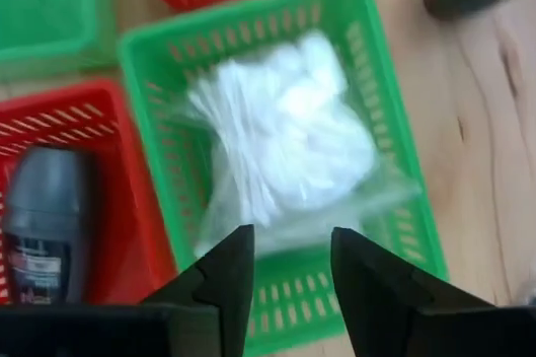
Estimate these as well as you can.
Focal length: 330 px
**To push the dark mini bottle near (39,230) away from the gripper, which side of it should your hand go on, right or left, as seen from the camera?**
Right.

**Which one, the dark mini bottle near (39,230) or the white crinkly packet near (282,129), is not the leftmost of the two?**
The white crinkly packet.

